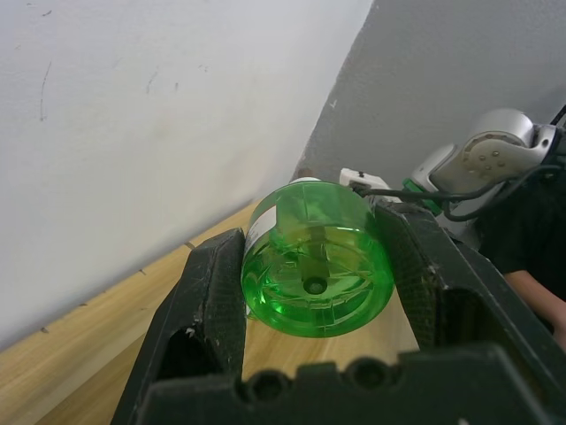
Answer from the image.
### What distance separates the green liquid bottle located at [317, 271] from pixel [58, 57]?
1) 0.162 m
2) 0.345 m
1

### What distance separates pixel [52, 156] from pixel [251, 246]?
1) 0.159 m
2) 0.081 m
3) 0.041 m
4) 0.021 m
1

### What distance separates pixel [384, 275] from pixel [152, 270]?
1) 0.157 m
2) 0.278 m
2

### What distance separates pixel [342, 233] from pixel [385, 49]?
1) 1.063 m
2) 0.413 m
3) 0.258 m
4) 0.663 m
4

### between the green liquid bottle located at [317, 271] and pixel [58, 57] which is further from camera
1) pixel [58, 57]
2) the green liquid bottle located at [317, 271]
1

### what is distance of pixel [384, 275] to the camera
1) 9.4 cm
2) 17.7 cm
1

